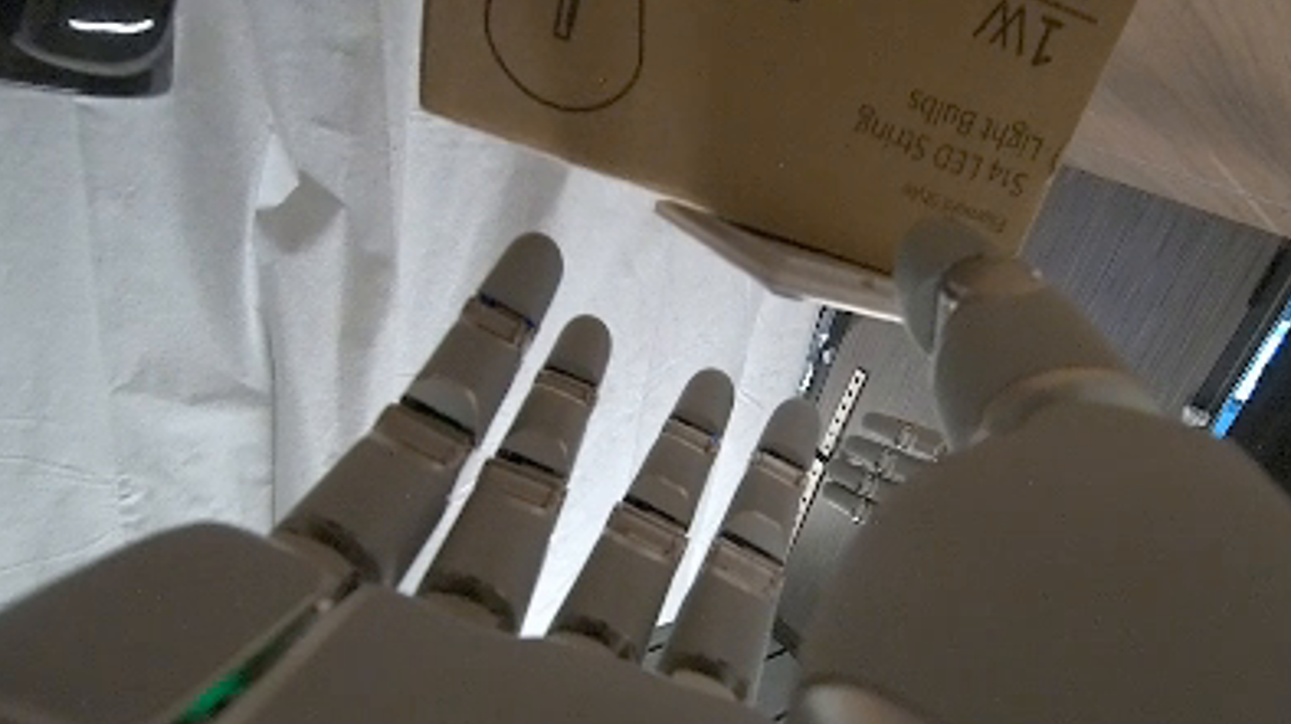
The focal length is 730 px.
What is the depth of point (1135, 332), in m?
1.817
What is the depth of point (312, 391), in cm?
66.1
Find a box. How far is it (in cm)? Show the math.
Location: (797, 37)
Opposite edges: (424, 81), (1096, 81)
Size in the image = 1096 − 424 = 672 px
True size ≈ 15.3 cm
Distance from the camera = focal length × true size ÷ size in the image = 730 × 15.3 ÷ 672 = 16.6 cm
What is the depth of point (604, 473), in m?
1.010
